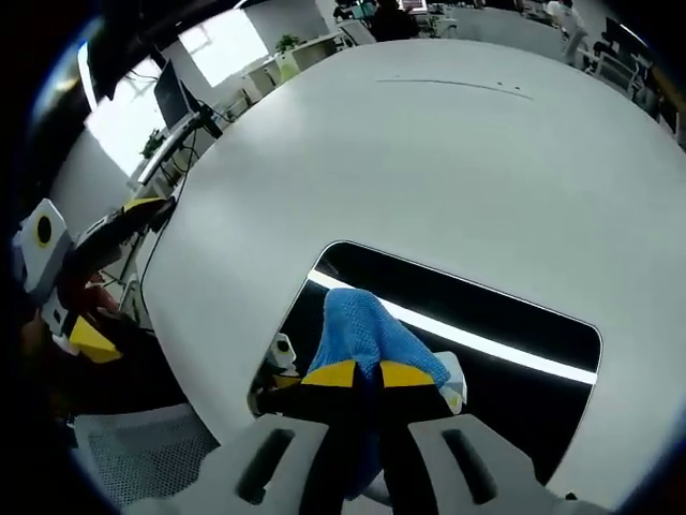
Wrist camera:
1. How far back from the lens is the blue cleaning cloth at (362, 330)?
12 cm.
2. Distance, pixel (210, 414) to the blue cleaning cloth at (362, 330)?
19 cm.
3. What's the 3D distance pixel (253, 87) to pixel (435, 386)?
477 cm.
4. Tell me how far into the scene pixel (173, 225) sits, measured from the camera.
34 cm.
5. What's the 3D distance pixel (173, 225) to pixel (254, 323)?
34 cm.
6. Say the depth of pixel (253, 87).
295 cm.
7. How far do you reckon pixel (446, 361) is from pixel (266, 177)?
29 cm.
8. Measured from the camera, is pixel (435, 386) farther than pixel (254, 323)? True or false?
False.
